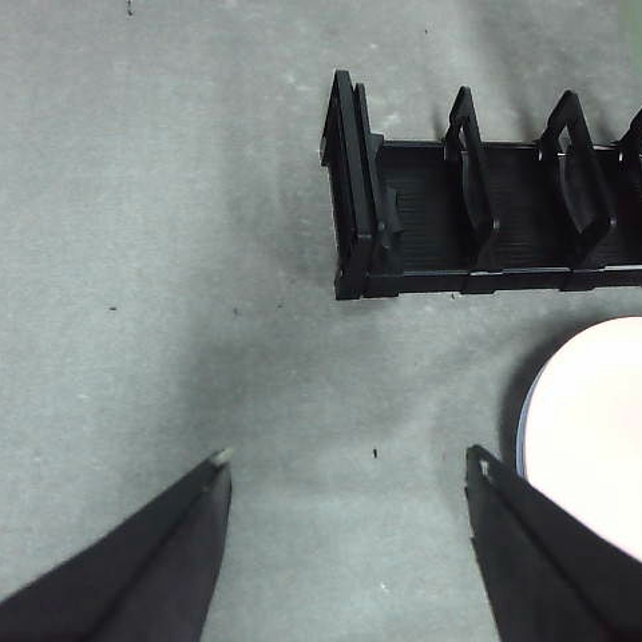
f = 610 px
Question: In a vertically flipped version of this photo, is the rack seen at (463, 213) on the left or right?
a) right
b) left
Answer: a) right

Question: To reach the rack seen at (463, 213) from the image centre, should the gripper move away from or towards the image's left edge?
a) away from
b) towards
Answer: a) away from

